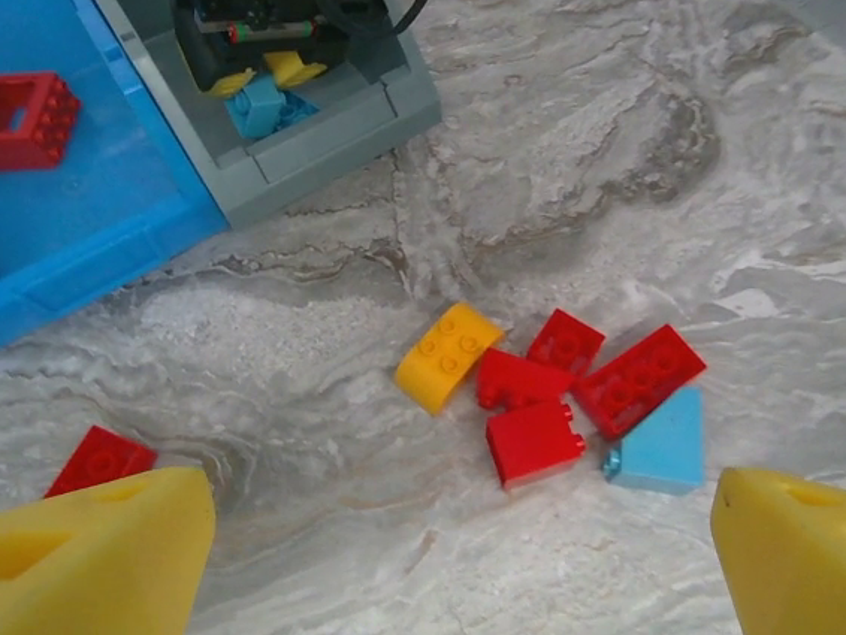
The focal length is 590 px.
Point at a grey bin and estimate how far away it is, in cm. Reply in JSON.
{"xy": [343, 129], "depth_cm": 35.9}
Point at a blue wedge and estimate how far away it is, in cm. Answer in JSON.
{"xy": [661, 445], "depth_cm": 28.2}
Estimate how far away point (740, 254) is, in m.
0.37
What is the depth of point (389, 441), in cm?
31.9
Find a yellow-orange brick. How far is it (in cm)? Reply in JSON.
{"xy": [447, 357], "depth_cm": 31.7}
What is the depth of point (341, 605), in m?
0.28
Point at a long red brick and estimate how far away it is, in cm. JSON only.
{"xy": [638, 377], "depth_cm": 30.8}
